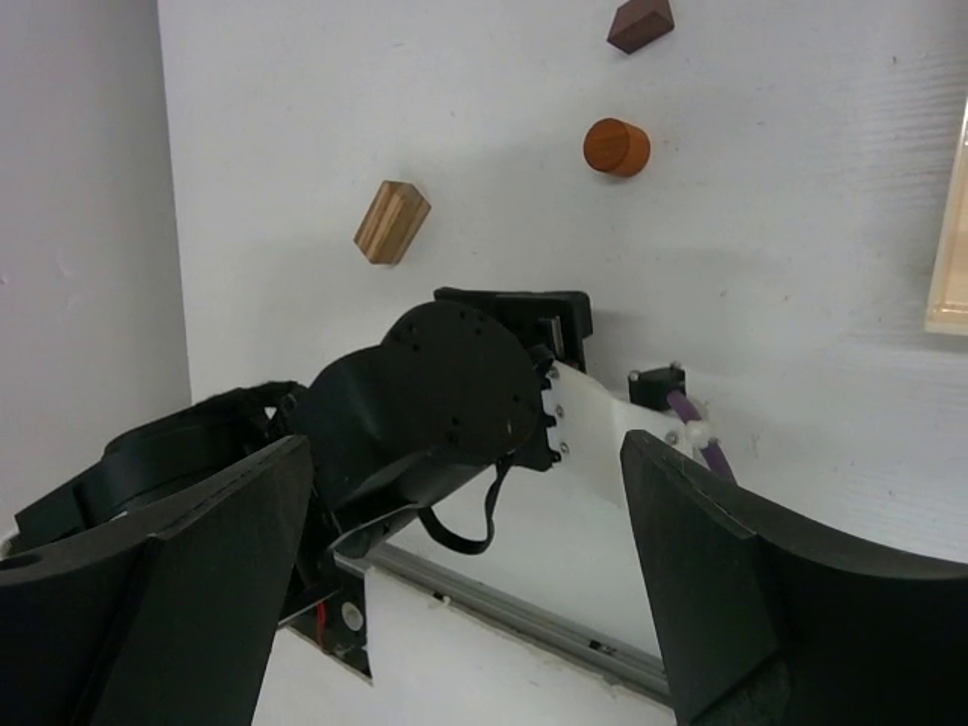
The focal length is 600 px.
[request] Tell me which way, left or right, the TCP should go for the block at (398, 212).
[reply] From what I can see, left.
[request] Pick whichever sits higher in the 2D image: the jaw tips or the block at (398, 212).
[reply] The block at (398, 212) is higher in the 2D image.
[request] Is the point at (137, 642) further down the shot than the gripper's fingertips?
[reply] Yes.
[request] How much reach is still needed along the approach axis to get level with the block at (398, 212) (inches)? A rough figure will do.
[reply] Around 11 inches to go.
